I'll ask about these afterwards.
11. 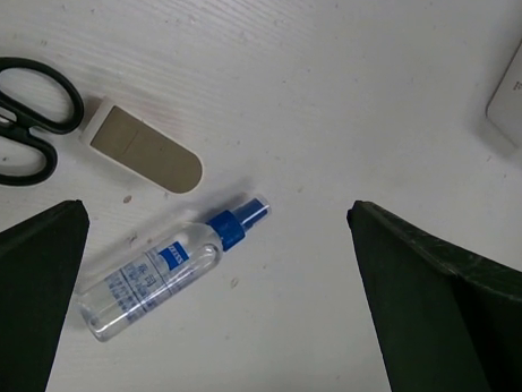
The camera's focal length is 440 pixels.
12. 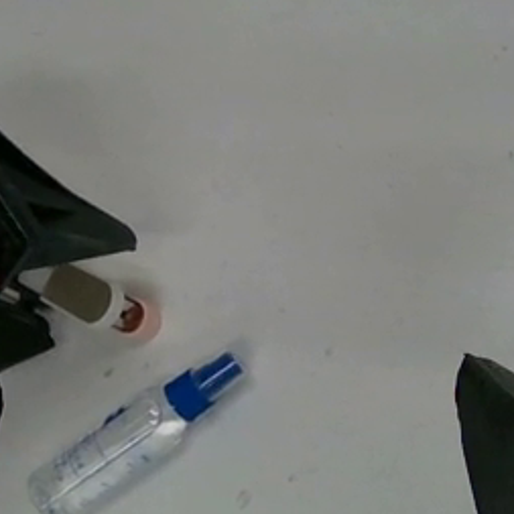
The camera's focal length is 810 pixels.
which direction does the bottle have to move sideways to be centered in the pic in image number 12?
Right

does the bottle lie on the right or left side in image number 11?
Left

